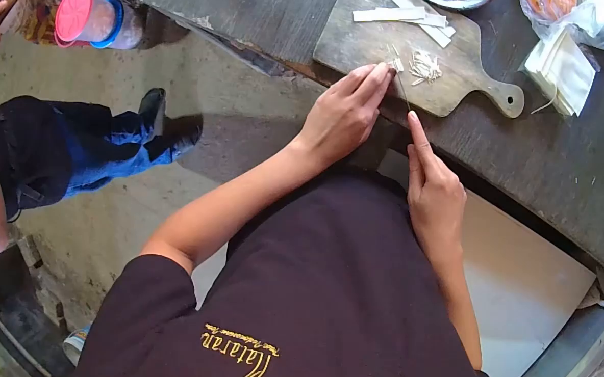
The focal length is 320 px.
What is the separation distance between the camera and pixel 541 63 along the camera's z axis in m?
0.339

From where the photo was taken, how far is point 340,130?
379 millimetres

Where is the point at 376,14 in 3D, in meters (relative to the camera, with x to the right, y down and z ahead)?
(0.102, -0.239, 0.375)

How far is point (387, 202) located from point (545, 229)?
1.437 ft

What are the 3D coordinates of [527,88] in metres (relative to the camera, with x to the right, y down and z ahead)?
(0.354, -0.150, 0.382)

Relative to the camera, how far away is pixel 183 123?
4.709 ft

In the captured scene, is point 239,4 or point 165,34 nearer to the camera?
point 239,4

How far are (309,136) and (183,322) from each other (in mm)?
274

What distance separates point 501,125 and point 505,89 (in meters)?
0.056

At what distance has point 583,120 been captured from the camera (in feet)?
1.231

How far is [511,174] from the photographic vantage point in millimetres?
417

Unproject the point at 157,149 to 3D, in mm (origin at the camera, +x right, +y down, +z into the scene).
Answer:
(-707, -179, 1406)

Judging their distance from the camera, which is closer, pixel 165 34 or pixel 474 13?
pixel 474 13

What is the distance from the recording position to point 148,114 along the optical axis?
55.33 inches

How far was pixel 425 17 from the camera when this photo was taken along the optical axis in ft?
1.201

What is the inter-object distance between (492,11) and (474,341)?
1.632ft

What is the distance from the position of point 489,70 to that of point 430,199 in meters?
0.237

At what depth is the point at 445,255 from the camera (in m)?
0.351

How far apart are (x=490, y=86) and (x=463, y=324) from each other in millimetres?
336

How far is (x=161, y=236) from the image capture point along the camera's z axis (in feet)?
1.254
